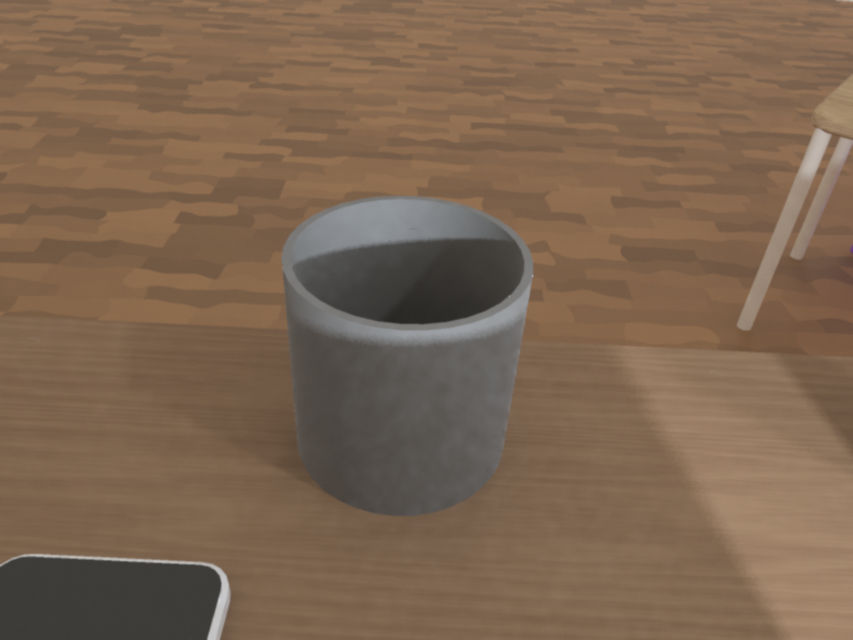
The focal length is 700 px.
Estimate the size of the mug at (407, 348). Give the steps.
Physical size: about 12.2 cm
Edges: (407, 196), (407, 515)
Size in the image = 515 - 196 = 319 px
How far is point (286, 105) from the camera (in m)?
2.34
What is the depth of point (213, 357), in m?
0.33
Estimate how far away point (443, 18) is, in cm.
332.4
